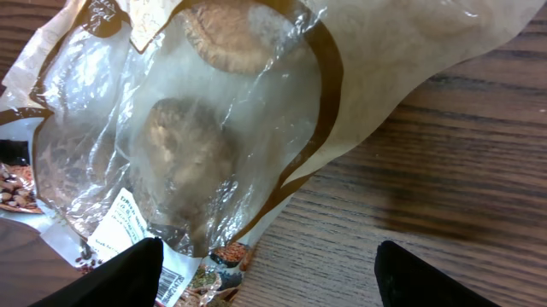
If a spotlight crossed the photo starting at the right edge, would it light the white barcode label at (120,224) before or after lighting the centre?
after
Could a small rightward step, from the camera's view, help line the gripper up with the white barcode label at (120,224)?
no
